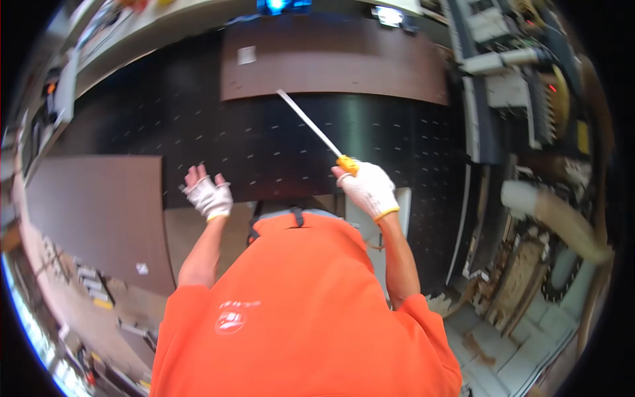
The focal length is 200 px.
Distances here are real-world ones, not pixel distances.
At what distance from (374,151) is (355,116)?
0.424 feet

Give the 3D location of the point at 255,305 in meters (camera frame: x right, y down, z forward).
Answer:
(-0.074, 0.147, 0.245)

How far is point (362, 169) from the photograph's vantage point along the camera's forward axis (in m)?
0.397

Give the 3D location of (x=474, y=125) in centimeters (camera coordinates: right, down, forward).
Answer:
(51.1, -22.5, 44.8)

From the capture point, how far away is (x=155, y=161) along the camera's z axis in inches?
20.40

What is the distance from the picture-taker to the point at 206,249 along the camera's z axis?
0.434 meters

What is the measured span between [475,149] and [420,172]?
23.6 cm

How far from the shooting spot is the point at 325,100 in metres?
0.571

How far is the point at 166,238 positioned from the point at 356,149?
718 millimetres

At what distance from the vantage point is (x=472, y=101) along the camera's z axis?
430 millimetres

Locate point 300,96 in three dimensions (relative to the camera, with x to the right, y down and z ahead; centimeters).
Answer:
(-2.8, -30.4, 55.6)

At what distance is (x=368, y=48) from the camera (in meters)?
0.515

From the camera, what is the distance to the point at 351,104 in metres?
0.579

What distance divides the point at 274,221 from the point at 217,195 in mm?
189

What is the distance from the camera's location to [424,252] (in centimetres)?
74.8

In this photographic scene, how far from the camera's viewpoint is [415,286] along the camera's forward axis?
0.377m

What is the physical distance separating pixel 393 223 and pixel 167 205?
2.254ft
